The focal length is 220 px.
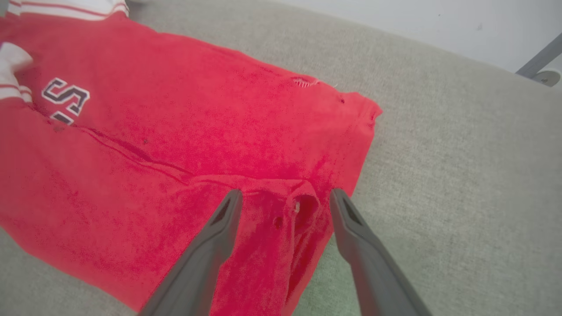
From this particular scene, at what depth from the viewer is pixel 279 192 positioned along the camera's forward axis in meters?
0.139

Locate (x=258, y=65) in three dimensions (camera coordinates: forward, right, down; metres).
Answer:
(0.188, -0.019, -0.081)

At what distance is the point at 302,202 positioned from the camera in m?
0.140

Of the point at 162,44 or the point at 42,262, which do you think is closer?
the point at 42,262

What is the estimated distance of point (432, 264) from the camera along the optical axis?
14.3cm

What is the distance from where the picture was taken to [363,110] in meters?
0.159

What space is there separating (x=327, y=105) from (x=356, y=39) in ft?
0.415

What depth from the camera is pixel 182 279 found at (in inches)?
2.43

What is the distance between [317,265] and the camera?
14.2cm

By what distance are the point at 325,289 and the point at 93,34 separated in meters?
0.311

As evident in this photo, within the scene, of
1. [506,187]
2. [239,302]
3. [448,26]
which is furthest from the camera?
[448,26]

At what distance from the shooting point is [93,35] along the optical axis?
20.8 centimetres

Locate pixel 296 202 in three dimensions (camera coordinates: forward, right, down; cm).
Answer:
(13.8, 1.0, 2.9)

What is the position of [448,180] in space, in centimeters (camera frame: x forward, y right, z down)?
(16.6, 13.1, 1.8)

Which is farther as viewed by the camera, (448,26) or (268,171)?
(448,26)

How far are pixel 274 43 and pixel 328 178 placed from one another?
6.36 inches

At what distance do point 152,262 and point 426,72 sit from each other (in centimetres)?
28.8

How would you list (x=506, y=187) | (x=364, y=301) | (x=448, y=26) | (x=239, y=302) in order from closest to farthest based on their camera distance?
(x=364, y=301) < (x=239, y=302) < (x=506, y=187) < (x=448, y=26)

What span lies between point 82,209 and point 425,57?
33.5cm

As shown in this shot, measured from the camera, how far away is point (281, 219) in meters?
0.135

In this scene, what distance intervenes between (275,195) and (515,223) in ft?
0.597

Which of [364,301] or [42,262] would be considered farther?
[42,262]

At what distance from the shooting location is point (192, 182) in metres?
0.148
